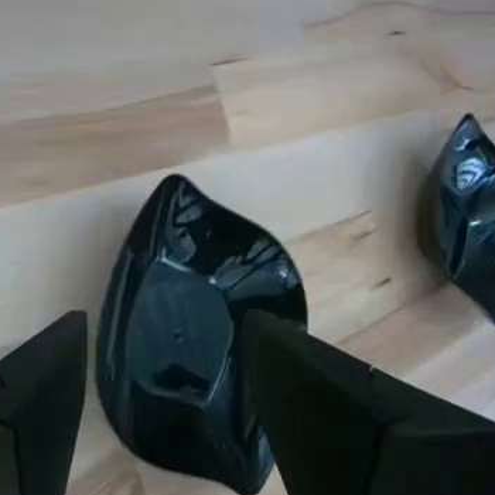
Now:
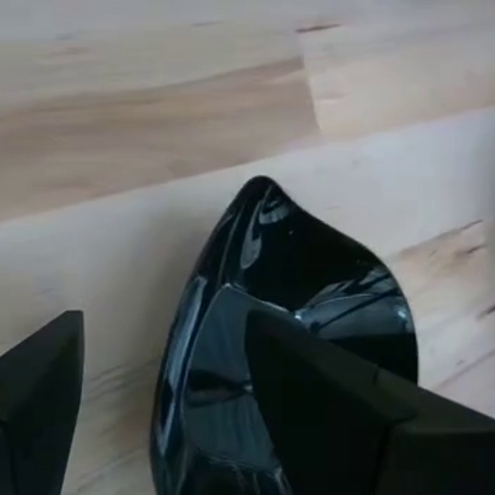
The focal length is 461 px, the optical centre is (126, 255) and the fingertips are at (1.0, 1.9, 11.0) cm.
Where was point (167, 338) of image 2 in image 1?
[105, 294]
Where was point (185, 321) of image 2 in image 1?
[118, 280]
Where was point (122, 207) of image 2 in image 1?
[75, 200]
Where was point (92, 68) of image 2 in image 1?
[51, 97]
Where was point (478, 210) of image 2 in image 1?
[366, 202]
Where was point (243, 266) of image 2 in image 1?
[168, 244]
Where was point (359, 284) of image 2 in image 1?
[250, 255]
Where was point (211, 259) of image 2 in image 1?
[138, 238]
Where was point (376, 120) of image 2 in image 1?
[279, 132]
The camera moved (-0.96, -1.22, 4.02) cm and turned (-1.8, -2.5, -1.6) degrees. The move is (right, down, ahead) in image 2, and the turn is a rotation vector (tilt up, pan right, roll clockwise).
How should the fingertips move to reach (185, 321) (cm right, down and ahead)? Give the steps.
Match in image 1: (118, 280)
Lens distortion: small
Without the rotation = (118, 280) rotated by (1.8, 2.5, 1.6) degrees = (138, 266)
Disparity in y = 266 − 321 = -55 px
Pixels from centre = 266 − 255 = 11 px
Depth = (focal length × move down − pixels from centre × move ahead) / disparity = (461 × (-1.22) − 11 × 4.02) / (-55) = (-562.42 − 44.22) / (-55) = -606.64 / (-55) = 11.0 cm
Right of the camera = (x − centre x) × depth / focal length = (185 − 126) × 11.0 / 461 = 1.4 cm
Down from the camera = (y − centre y) × depth / focal length = (321 − 255) × 11.0 / 461 = 1.6 cm
From the fingertips = (right, down, depth) − fingertips = (1.4, 1.6, 11.0) − (1.0, 1.9, 11.0) = (0.4, -0.3, 0.0) cm
Would the fingertips close on that exact spot? yes
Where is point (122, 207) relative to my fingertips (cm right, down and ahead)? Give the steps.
Match in image 1: (75, 200)
Lens distortion: small
Without the rotation = (75, 200) rotated by (1.8, 2.5, 1.6) degrees = (97, 184)
Disparity in x = 97 − 122 = -25 px
Pixels from centre = 97 − 126 = -29 px
Depth = (focal length × move right − pixels from centre × move ahead) / disparity = (461 × (-0.96) − (-29) × 4.02) / (-25) = (-442.56 − (-116.58)) / (-25) = -325.98 / (-25) = 13.0 cm
Right of the camera = (x − centre x) × depth / focal length = (122 − 126) × 13.0 / 461 = -0.1 cm
Down from the camera = (y − centre y) × depth / focal length = (207 − 255) × 13.0 / 461 = -1.4 cm
From the fingertips = (right, down, depth) − fingertips = (-0.1, -1.4, 13.0) − (1.0, 1.9, 11.0) = (-1.1, -3.3, 2.0) cm
Would the fingertips close on that exact spot? no
